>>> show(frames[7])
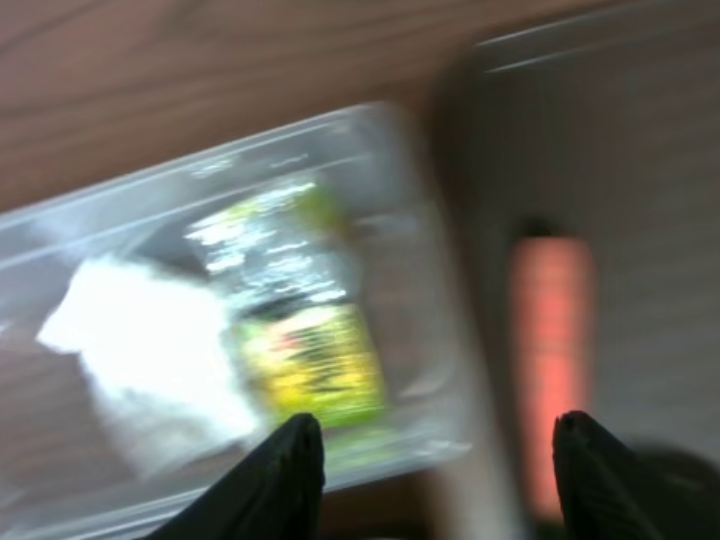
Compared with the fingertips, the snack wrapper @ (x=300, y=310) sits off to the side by 64 mm left.
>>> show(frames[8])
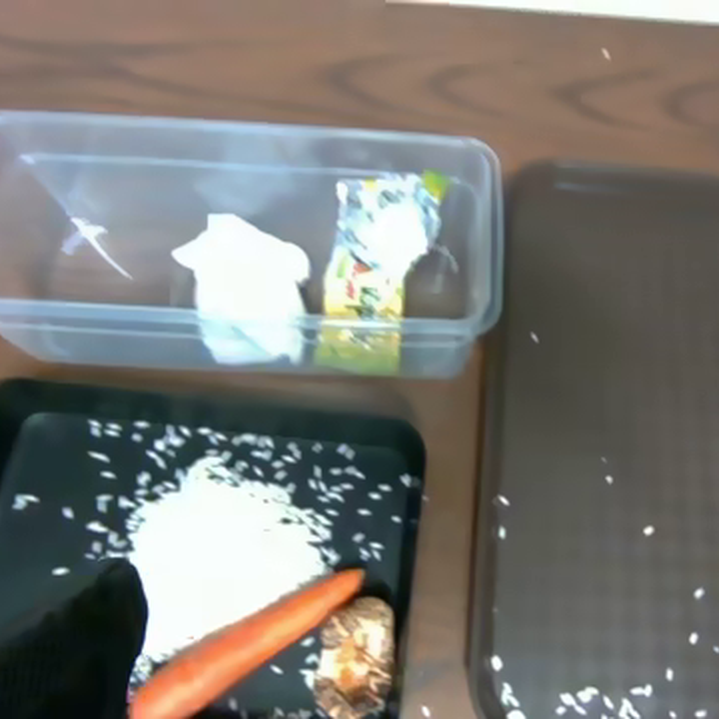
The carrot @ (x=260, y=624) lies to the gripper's left.
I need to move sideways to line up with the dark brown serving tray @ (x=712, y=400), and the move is 177 mm right.
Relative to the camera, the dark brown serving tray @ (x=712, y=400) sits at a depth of 445 mm.
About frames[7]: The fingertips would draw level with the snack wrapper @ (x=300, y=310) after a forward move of 135 mm.
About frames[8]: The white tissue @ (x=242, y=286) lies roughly 381 mm from the fingertips.
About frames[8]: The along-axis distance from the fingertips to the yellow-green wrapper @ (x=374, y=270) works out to 339 mm.
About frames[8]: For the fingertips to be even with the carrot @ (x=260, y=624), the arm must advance 185 mm.
